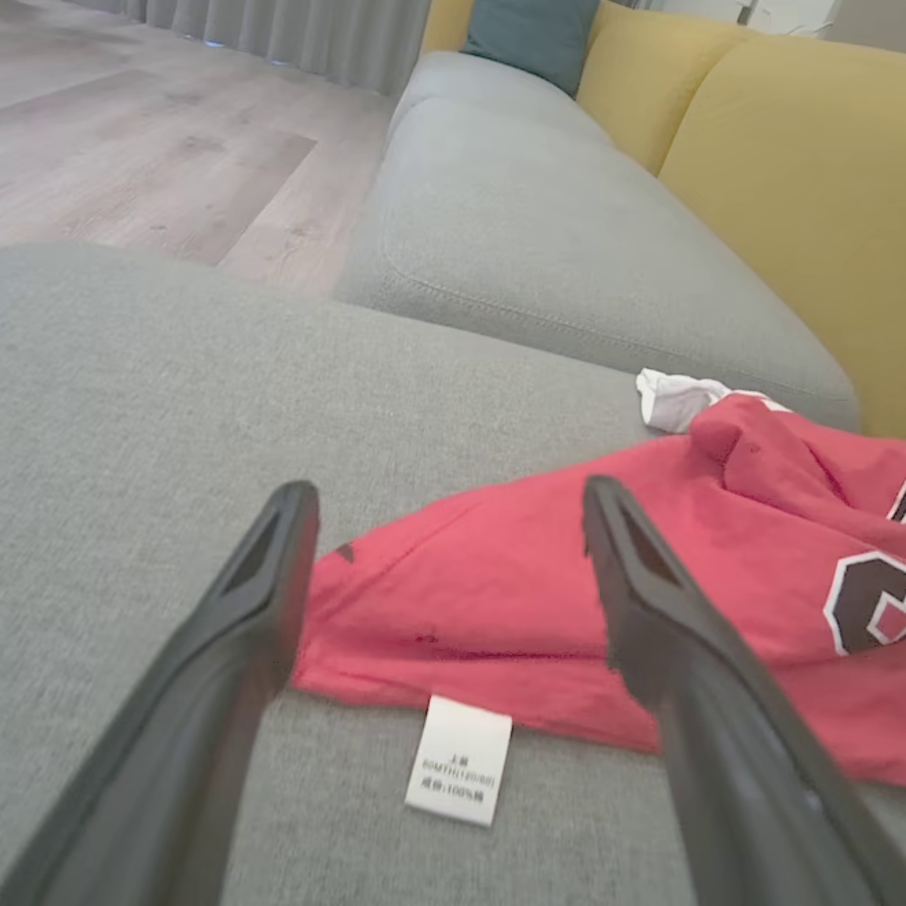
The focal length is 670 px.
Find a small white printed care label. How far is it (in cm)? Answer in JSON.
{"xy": [461, 757], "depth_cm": 19.6}
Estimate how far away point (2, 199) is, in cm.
125.9
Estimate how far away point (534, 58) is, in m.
2.442
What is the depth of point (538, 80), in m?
2.366
